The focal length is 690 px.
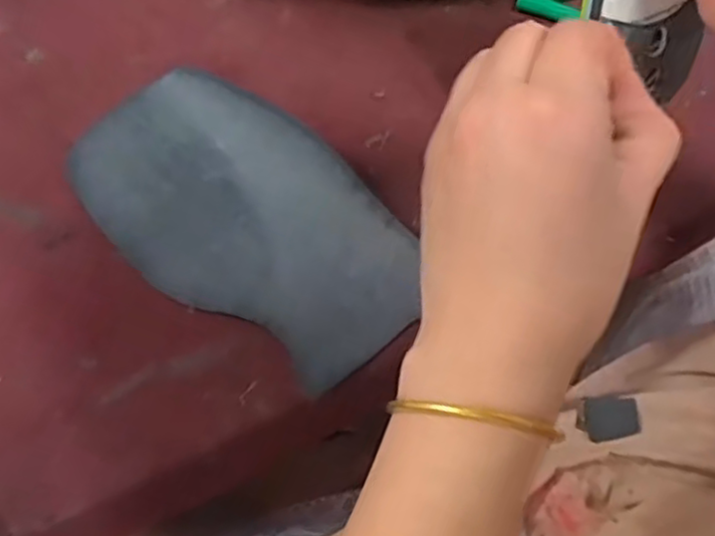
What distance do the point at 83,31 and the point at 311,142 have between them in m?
0.157

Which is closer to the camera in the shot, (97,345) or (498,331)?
(498,331)

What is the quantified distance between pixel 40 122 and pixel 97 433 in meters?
0.175

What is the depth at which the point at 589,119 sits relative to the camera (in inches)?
7.70

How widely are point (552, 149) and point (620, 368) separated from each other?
310mm

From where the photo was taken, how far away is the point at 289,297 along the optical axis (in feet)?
1.161

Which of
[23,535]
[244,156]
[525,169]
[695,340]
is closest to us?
[525,169]

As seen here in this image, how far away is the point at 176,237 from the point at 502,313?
21.5 centimetres

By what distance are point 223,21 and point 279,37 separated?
0.035 meters

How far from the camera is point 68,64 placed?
39.7 cm

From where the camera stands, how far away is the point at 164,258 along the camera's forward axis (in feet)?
1.181

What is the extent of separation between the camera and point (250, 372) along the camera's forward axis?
35.0 centimetres

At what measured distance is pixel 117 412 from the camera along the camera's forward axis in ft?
1.118

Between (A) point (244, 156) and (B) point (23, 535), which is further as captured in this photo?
(A) point (244, 156)

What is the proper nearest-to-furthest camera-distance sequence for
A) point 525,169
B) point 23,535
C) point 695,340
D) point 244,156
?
point 525,169, point 23,535, point 244,156, point 695,340

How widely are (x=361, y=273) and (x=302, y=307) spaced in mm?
35

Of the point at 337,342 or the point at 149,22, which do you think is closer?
the point at 337,342

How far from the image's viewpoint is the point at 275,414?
13.63 inches

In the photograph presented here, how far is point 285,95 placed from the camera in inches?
15.62

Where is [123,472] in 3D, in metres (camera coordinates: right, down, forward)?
(-0.112, 0.098, 0.332)

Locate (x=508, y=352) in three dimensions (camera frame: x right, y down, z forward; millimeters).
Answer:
(44, 25, 202)

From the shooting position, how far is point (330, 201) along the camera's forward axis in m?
0.361

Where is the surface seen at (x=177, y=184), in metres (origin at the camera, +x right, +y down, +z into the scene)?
(-0.097, -0.045, 0.375)
